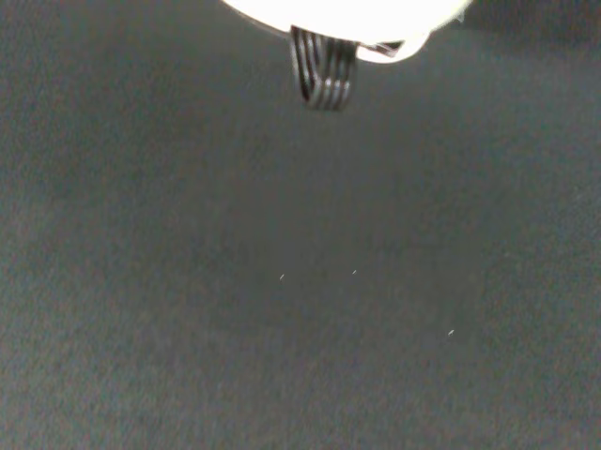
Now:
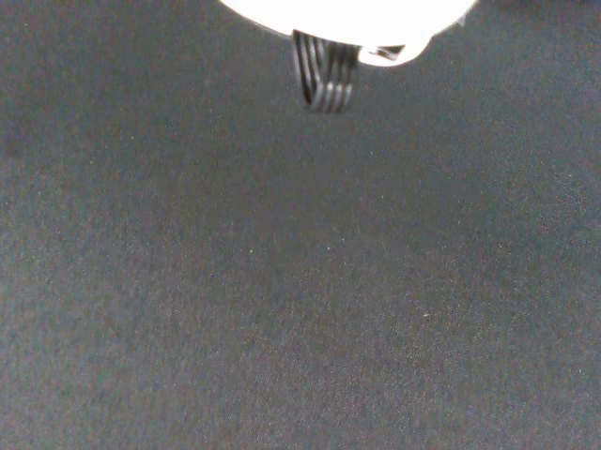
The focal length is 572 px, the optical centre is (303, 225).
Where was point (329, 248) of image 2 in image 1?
[354, 270]
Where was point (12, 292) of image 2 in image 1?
[59, 322]
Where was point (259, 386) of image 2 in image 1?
[293, 405]
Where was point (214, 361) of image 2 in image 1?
[249, 382]
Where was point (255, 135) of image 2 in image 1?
[282, 169]
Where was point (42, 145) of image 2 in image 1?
[89, 186]
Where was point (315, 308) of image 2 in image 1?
[343, 328]
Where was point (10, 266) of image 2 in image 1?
[58, 298]
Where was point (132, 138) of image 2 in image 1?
[171, 176]
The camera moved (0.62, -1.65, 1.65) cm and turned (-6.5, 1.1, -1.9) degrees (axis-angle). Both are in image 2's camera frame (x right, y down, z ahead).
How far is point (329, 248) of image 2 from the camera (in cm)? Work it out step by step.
Match in image 1: (354, 270)
Lens distortion: small
Corrected for the turn = (354, 270) rotated by (6.5, -1.1, 1.9) degrees = (342, 206)
Shift in y = 206 - 248 = -42 px
Pixels from centre = 206 - 225 = -19 px
Depth = (focal length × move down - pixels from centre × move ahead) / shift = (572 × (-1.65) - (-19) × 1.65) / (-42) = (-943.8 - (-31.35)) / (-42) = -912.45 / (-42) = 21.7 cm
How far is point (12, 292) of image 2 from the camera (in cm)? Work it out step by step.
Match in image 1: (59, 322)
Lens distortion: small
Corrected for the turn = (59, 322) rotated by (6.5, -1.1, 1.9) degrees = (47, 249)
Shift in y = 249 - 292 = -43 px
Pixels from centre = 249 - 225 = 24 px
Depth = (focal length × move down - pixels from centre × move ahead) / shift = (572 × (-1.65) - 24 × 1.65) / (-43) = (-943.8 - 39.6) / (-43) = -983.4 / (-43) = 22.9 cm
